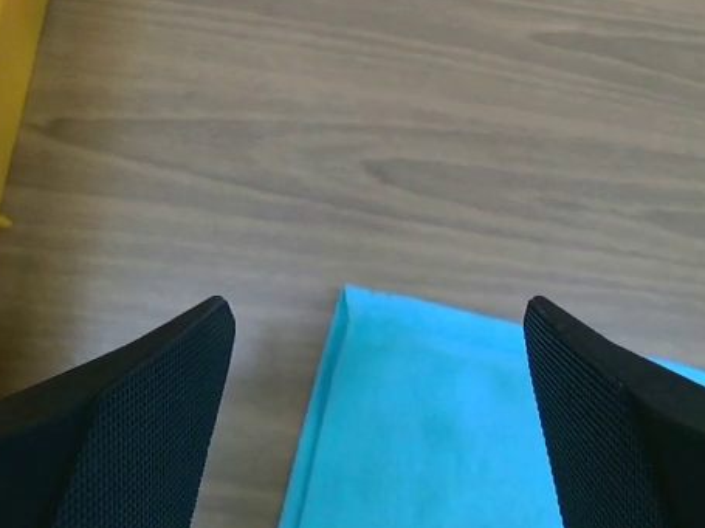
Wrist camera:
In this photo, of point (x=50, y=25) and point (x=200, y=443), the more distant one is point (x=50, y=25).
The distance of point (x=50, y=25) from the shirt located at (x=428, y=445) is about 21.0 cm.
The camera sees the shirt located at (x=428, y=445) at a depth of 21.7 cm.
From point (x=200, y=443) to point (x=671, y=175) it is 21.0 cm.
The image puts point (x=135, y=64) at a depth of 23.4 cm.
As the crow flies, point (x=135, y=64) to point (x=273, y=378) is 13.0 cm.
Point (x=526, y=5) has a depth from the camera of 24.8 cm.
The 3D distance between point (x=526, y=5) and point (x=264, y=70) comes to 11.4 cm.
